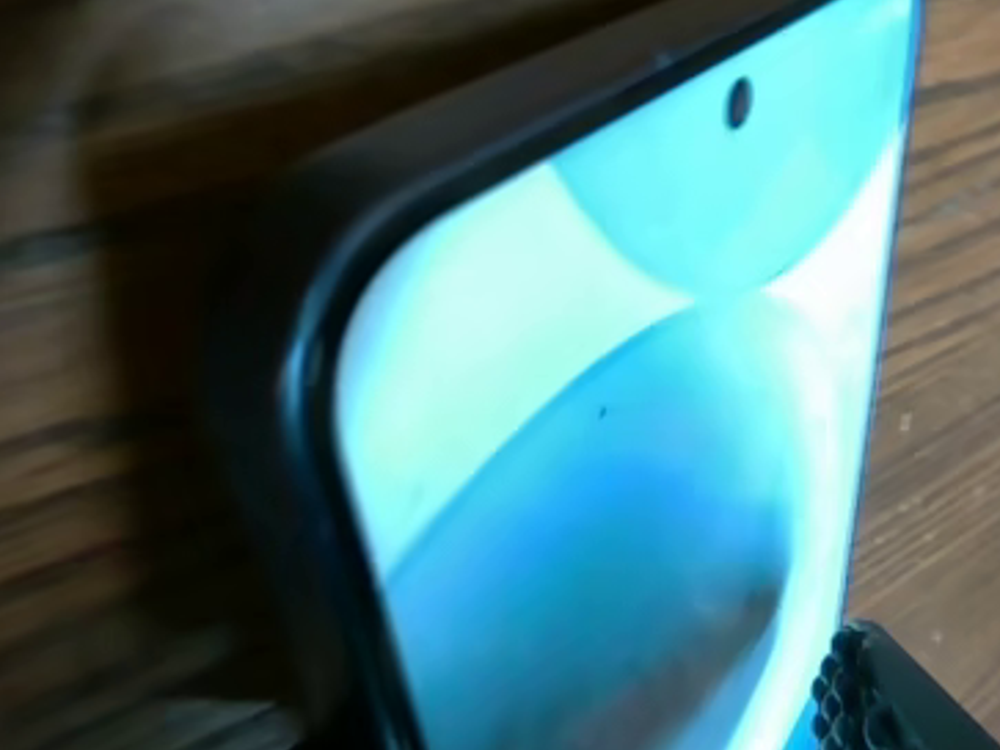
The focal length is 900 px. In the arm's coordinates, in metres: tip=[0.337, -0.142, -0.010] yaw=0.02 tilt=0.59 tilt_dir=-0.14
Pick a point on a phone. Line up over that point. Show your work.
Phone: pixel (555, 310)
Spot straight below the gripper: (599, 671)
Offset right in the image ≈ -0.010 m
Offset up in the image ≈ 0.052 m
Image right, in the arm's axes = (cos(yaw), sin(yaw)) = (cos(0.02), sin(0.02)) = (1.000, 0.020)
Image up, in the arm's axes = (-sin(yaw), cos(yaw)) = (-0.020, 1.000)
Move = offset right × image right + offset up × image up = -0.010 × (1.000, 0.020) + 0.052 × (-0.020, 1.000) = (-0.011, 0.052) m
New position = tip + move = (0.337, -0.142) + (-0.011, 0.052) = (0.326, -0.090) m
Distance to move = √((-0.011)² + 0.052²) = 0.053 m
Lined up before moving (within 0.02 m)? 0.053 ≥ 0.02, so no
